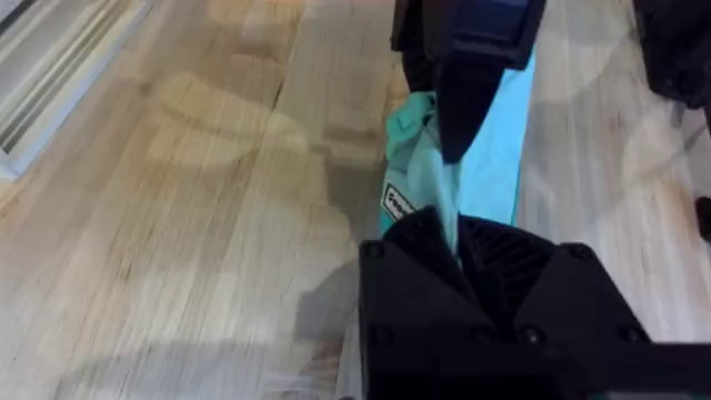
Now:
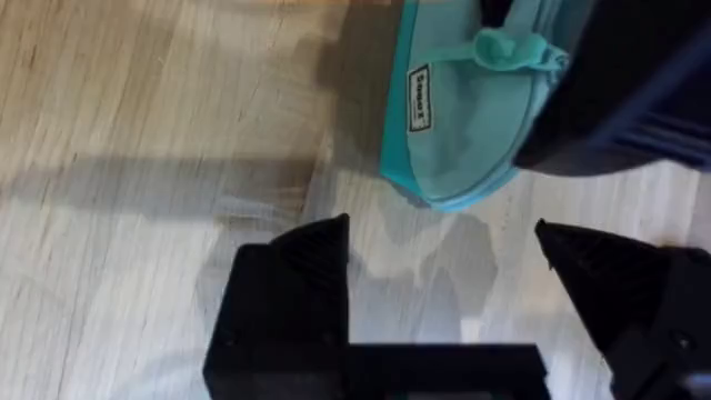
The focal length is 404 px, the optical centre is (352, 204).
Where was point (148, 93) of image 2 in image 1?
[209, 291]
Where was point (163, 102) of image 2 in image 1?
[220, 296]
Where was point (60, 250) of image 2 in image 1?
out of view
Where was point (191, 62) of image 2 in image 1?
[242, 262]
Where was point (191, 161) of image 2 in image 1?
[241, 344]
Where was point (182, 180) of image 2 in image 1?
[233, 361]
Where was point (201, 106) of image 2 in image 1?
[250, 296]
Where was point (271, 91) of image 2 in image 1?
[305, 277]
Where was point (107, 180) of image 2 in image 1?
[173, 367]
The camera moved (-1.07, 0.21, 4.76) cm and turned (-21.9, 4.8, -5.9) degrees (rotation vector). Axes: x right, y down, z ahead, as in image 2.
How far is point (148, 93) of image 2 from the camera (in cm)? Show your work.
In image 1: (209, 291)
Lens distortion: small
Without the rotation = (209, 291) rotated by (21.9, -4.8, 5.9) degrees = (169, 117)
Parallax in y = 117 - 93 = 24 px
Pixels from centre = 117 - 204 = -87 px
Depth = (focal length * move down - pixels from centre * move ahead) / parallax = (404 * 0.21 - (-87) * 4.76) / 24 = (84.84 - (-414.12)) / 24 = 498.96 / 24 = 20.8 cm
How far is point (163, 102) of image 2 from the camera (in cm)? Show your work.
In image 1: (220, 296)
Lens distortion: small
Without the rotation = (220, 296) rotated by (21.9, -4.8, 5.9) degrees = (181, 124)
Parallax in y = 124 - 102 = 22 px
Pixels from centre = 124 - 204 = -80 px
Depth = (focal length * move down - pixels from centre * move ahead) / parallax = (404 * 0.21 - (-80) * 4.76) / 22 = (84.84 - (-380.8)) / 22 = 465.64 / 22 = 21.2 cm
